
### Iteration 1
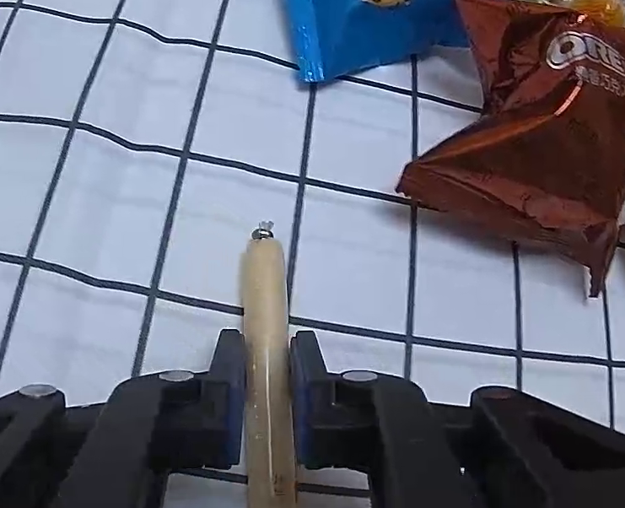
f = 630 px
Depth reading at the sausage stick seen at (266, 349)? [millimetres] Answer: 154

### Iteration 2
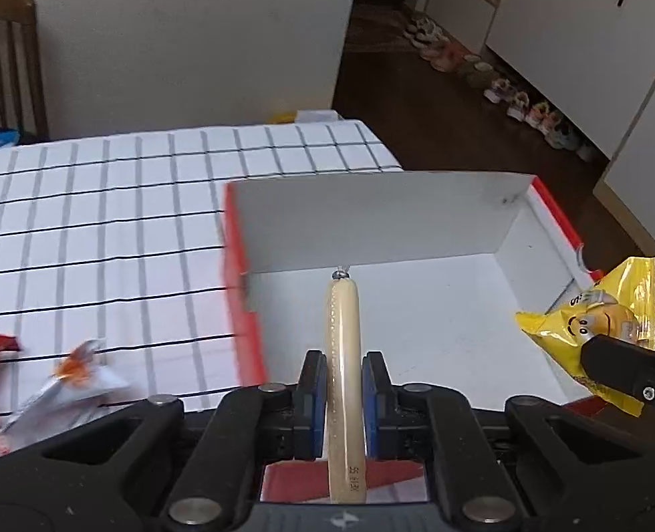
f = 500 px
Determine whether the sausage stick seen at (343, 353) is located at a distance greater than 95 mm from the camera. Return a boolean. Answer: True
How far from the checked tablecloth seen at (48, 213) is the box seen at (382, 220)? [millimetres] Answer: 327
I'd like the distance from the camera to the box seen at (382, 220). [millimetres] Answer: 425
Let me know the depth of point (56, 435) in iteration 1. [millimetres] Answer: 88
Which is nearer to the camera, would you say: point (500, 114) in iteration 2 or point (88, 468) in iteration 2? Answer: point (88, 468) in iteration 2

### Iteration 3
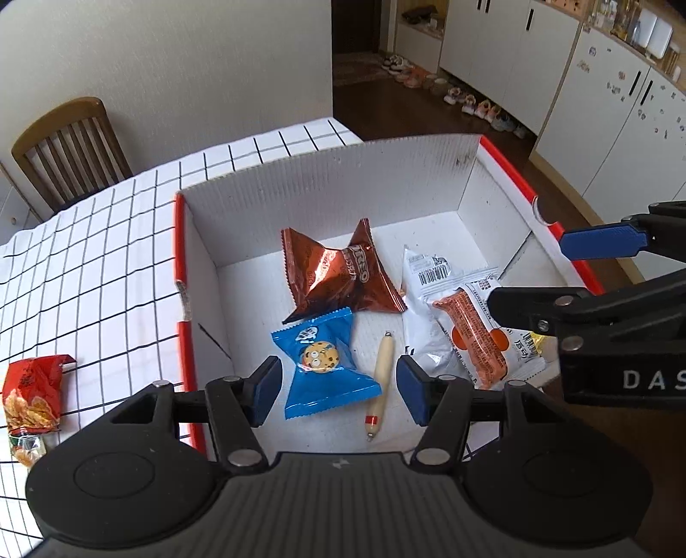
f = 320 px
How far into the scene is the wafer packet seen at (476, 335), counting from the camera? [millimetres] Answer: 202
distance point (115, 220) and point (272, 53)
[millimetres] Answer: 862
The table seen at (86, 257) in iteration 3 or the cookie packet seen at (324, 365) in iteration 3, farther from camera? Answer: table

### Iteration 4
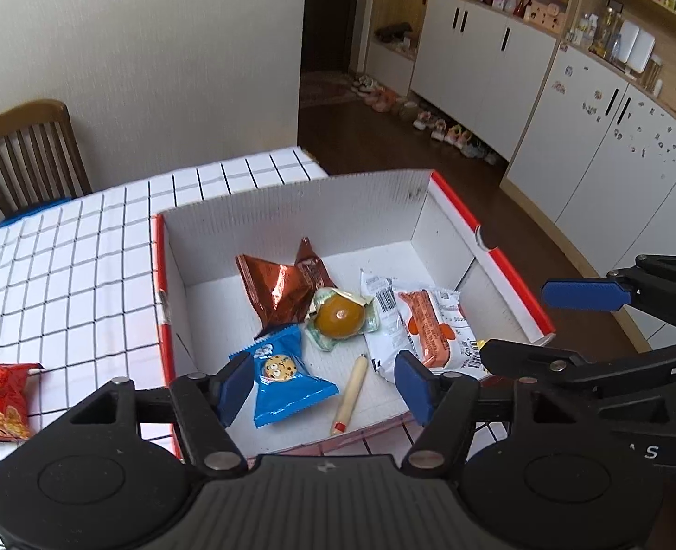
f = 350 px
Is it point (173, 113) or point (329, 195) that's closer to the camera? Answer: point (329, 195)
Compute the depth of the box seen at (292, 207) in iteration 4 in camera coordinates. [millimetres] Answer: 324
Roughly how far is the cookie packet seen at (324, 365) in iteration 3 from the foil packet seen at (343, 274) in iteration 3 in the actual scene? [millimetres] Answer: 71

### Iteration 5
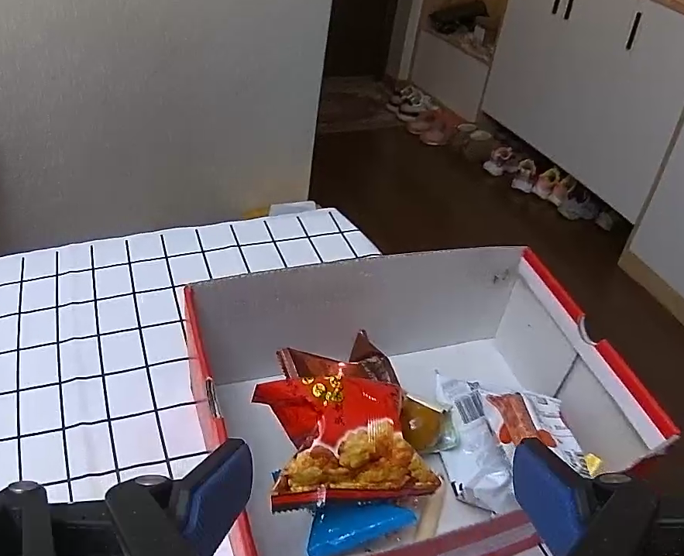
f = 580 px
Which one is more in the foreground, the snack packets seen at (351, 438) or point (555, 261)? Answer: snack packets seen at (351, 438)
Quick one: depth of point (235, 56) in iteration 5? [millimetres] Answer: 1193

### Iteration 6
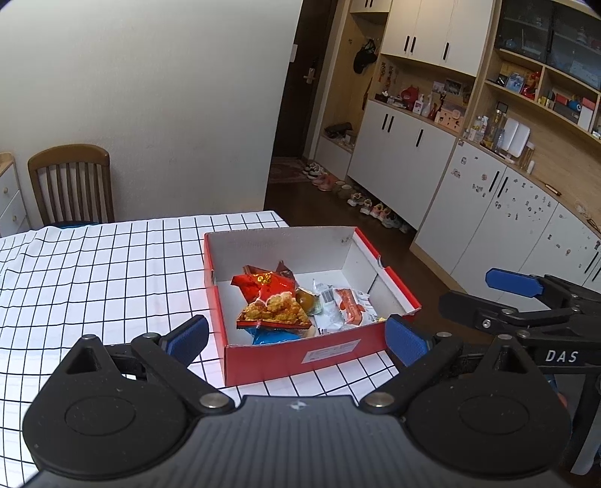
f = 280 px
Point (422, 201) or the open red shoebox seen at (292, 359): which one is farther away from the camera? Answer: point (422, 201)
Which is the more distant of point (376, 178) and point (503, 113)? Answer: point (376, 178)
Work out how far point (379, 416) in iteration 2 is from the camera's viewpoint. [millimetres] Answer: 105
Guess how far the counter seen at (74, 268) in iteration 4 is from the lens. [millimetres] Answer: 344
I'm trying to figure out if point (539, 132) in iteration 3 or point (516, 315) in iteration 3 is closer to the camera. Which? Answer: point (516, 315) in iteration 3
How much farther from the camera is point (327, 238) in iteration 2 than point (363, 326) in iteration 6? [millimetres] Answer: 90
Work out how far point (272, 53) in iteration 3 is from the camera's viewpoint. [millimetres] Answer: 858
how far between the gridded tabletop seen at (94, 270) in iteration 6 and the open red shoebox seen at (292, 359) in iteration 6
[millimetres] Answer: 407
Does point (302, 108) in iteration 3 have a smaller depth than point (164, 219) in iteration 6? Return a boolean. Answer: False
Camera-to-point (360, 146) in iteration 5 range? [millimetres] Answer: 2541
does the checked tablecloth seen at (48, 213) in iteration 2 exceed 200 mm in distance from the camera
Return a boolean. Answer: True
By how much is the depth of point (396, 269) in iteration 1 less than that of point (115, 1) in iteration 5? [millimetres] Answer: 799
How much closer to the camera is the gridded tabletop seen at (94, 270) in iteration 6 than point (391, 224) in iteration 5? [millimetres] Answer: 1626
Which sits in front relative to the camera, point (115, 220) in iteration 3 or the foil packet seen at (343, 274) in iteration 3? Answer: foil packet seen at (343, 274) in iteration 3
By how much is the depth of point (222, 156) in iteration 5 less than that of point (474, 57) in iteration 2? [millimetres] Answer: 1062
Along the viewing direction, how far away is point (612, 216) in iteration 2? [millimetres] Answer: 1838
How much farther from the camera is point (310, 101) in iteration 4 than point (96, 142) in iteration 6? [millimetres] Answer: 1390
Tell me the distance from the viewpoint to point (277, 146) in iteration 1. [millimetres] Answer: 205
